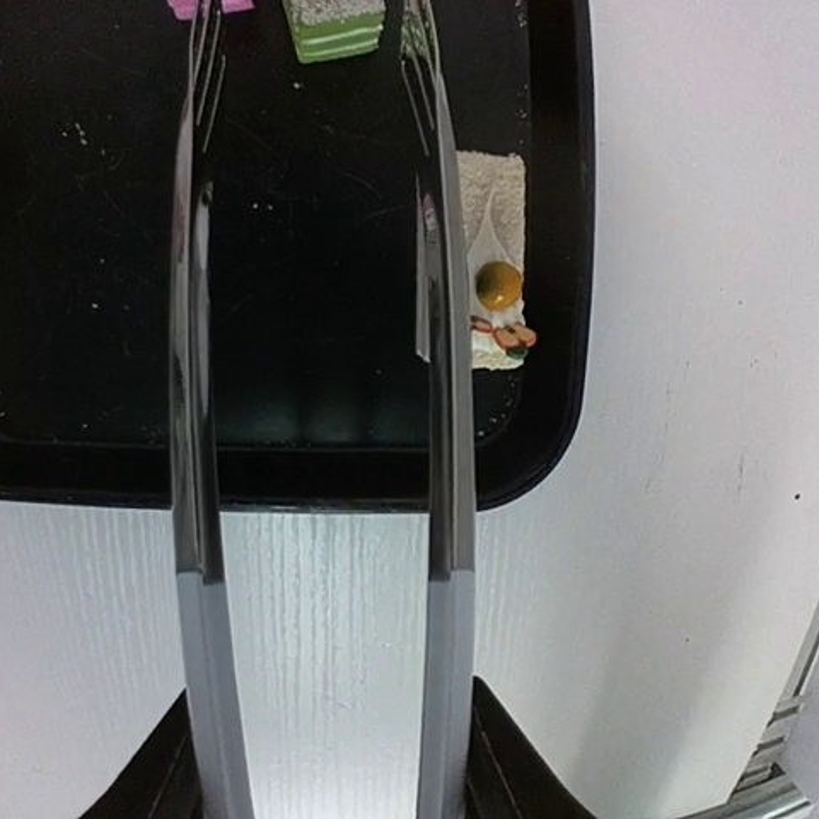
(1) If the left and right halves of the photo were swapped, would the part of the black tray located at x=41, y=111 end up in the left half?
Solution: no
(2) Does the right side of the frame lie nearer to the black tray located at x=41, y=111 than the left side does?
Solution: no
